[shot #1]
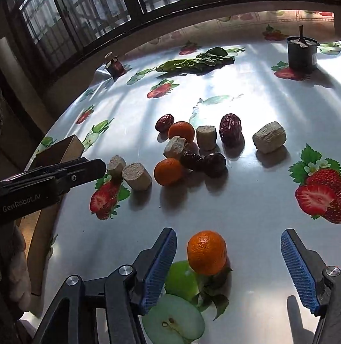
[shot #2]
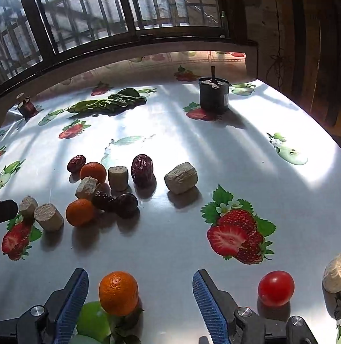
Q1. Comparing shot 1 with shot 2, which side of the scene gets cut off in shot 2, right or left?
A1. left

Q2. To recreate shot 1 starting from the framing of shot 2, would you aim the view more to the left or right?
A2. left

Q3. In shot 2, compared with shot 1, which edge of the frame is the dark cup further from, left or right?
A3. right

